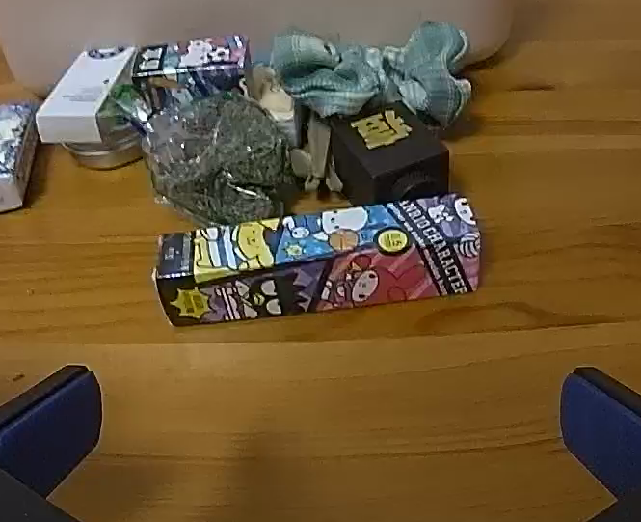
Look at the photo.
Is the separation between the point at <332, 232> and the camera under 14 cm? Write 1 for yes and 0 for no. 0
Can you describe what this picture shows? Two dark blue gripper fingers are open over a wooden surface, facing a long colorful box of cartoon characters with smaller boxes, a clear bag of dried green material and a teal checked cloth behind it.
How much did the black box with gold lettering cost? The photo doesn't show a price for it, so I can't tell.
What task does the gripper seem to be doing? Probably picking up a box
How far is the green checked cloth at <377, 78> located from the point at <81, 292>? ~14.3 cm
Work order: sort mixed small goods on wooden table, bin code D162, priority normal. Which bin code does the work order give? D162
